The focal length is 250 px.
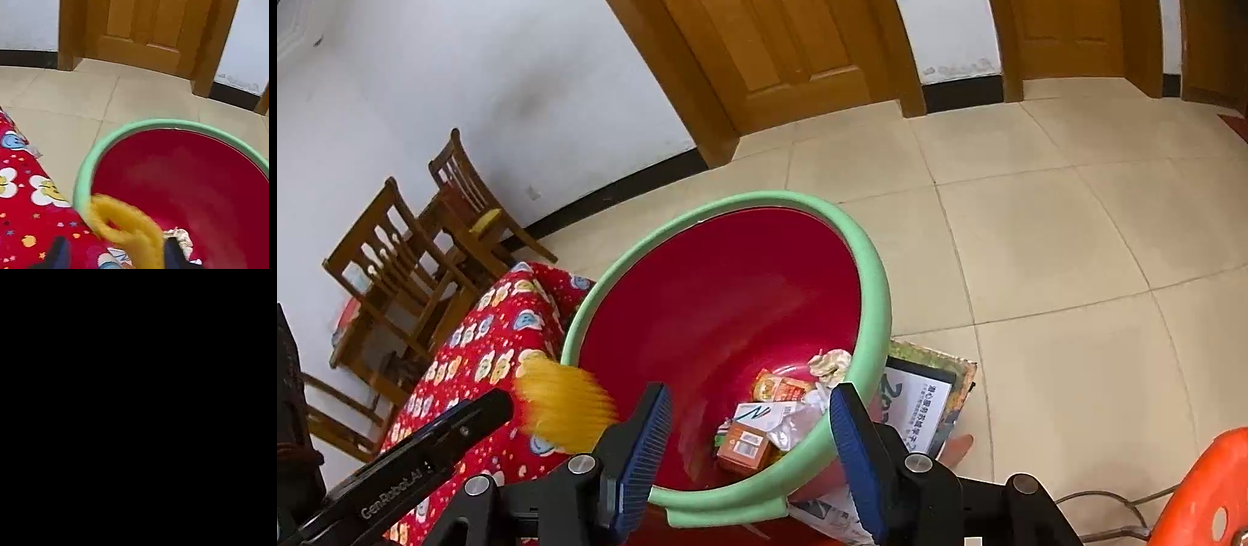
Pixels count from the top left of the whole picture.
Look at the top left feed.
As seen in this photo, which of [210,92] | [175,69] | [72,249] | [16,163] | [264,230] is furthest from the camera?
[175,69]

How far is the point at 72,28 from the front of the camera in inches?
56.11

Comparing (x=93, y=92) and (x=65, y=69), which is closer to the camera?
(x=93, y=92)

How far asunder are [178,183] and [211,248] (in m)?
0.135

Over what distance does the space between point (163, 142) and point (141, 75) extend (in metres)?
1.402

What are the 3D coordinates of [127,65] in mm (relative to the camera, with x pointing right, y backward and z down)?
(-47, -1739, -492)

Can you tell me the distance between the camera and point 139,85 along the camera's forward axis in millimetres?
1539

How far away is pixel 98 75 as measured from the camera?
156.5cm

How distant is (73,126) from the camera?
1146mm

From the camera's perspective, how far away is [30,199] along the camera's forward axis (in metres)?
0.174

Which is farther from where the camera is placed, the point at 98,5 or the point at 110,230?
the point at 98,5

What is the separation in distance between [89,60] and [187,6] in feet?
2.534

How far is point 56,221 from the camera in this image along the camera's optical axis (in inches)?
6.44

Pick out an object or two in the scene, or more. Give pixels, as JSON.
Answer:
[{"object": "yellow foam fruit net", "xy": [129, 235]}]

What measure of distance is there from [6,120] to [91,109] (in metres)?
1.019

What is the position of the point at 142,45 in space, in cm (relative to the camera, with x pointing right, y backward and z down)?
(6.0, -164.3, -61.1)

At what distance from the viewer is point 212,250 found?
14.96 inches

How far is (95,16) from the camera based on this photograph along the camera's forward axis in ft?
5.088
